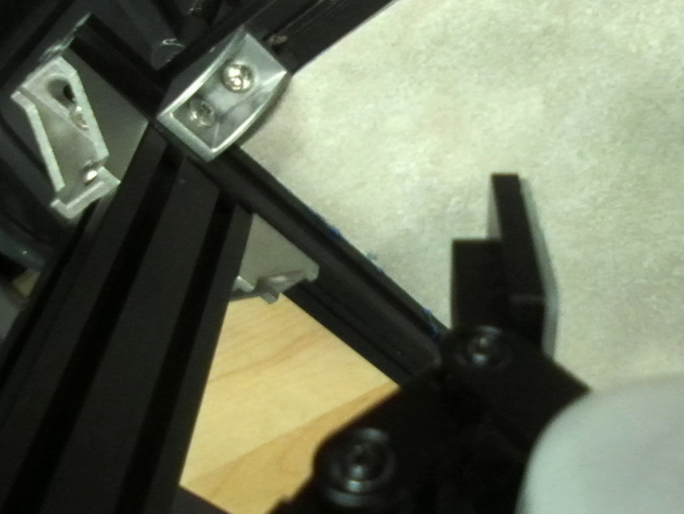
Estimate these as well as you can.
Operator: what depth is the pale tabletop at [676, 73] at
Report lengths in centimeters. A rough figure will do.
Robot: The pale tabletop at [676, 73] has a depth from the camera of 23 centimeters.
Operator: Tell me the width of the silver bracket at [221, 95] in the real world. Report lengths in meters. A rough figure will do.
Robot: The span of the silver bracket at [221, 95] from edge to edge is 0.02 meters.
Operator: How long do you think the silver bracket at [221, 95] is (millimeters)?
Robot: A ruler laid along the silver bracket at [221, 95] would read about 34 millimeters.
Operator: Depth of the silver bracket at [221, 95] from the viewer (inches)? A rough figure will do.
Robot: Along the camera's viewing axis, the silver bracket at [221, 95] is 9 inches out.
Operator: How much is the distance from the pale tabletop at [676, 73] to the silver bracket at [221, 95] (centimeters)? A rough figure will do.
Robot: Straight-line distance, the pale tabletop at [676, 73] to the silver bracket at [221, 95]: 13 centimeters.
